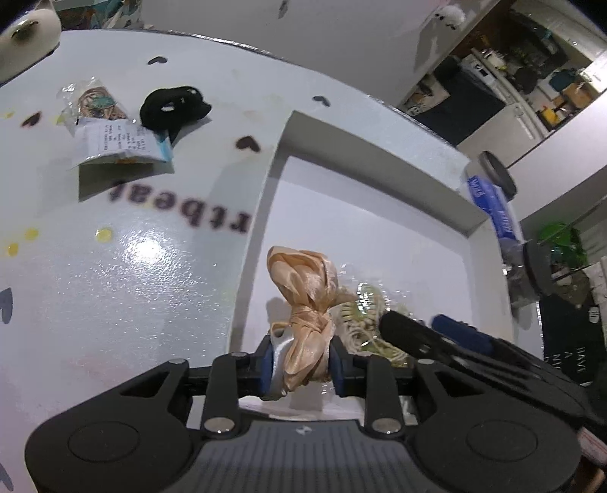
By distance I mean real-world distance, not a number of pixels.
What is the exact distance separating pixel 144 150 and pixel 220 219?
0.100 metres

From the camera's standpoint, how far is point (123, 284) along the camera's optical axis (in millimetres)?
187

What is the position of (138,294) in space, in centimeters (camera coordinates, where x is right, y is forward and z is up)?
(-12.5, 19.0, -1.3)

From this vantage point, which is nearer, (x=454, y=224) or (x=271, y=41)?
(x=454, y=224)

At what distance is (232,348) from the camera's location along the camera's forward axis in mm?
203

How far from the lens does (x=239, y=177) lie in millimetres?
262

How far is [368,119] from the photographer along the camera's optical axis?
0.397 m

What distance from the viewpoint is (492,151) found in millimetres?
1639

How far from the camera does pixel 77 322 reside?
6.35 inches

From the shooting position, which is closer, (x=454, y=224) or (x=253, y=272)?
(x=253, y=272)

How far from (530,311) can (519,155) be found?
168.8 centimetres

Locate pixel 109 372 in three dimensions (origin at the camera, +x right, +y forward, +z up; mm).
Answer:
(-139, 161, -68)

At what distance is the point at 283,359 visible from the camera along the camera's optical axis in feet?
0.438

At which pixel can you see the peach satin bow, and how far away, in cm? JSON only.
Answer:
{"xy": [304, 292], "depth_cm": 15.6}

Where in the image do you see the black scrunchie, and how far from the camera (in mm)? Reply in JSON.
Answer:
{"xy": [173, 104], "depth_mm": 223}

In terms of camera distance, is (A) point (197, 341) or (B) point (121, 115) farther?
(B) point (121, 115)

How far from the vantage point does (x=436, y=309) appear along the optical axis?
0.983ft

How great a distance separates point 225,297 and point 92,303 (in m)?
0.109

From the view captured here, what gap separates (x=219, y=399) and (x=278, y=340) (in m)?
0.070
